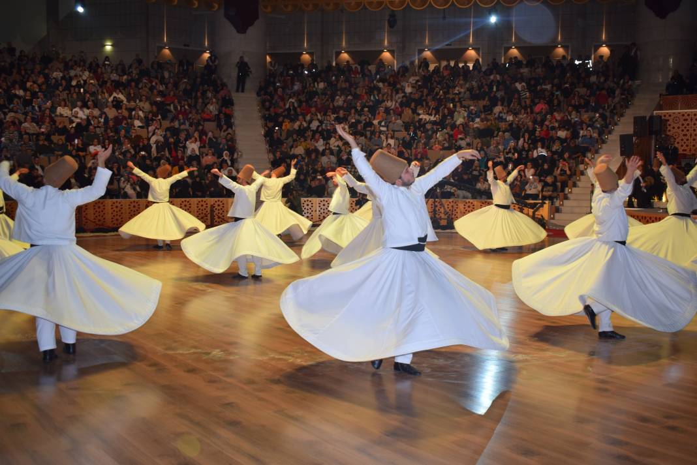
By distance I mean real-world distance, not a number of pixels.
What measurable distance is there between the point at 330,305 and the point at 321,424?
117 cm

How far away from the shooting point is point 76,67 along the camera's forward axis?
21.7 meters

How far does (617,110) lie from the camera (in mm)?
21750

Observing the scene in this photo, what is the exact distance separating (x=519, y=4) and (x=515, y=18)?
532 mm

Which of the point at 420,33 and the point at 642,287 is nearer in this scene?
the point at 642,287

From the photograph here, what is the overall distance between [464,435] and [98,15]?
87.2 feet

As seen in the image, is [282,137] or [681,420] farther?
[282,137]

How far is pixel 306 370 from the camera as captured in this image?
5641 mm

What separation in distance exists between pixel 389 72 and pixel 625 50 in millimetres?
8136

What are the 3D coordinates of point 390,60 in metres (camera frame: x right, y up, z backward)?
(1.75, 7.15, -29.61)

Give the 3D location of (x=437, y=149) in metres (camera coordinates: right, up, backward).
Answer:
(2.52, 2.37, -20.12)

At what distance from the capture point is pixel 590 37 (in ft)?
90.2

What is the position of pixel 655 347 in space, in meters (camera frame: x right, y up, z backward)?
(2.81, -1.05, -6.51)

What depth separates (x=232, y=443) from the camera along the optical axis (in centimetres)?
410

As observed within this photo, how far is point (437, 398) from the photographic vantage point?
4.94 m

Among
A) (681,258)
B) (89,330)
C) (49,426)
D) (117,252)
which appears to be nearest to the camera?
(49,426)

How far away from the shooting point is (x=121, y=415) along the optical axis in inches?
179

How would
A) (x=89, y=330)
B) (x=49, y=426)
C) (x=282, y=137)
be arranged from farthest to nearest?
(x=282, y=137), (x=89, y=330), (x=49, y=426)

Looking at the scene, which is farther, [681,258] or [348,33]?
[348,33]

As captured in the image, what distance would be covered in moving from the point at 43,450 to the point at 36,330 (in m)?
2.23

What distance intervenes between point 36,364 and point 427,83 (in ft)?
66.8

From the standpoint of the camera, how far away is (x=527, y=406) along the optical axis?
15.7 ft

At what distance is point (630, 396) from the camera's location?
198 inches
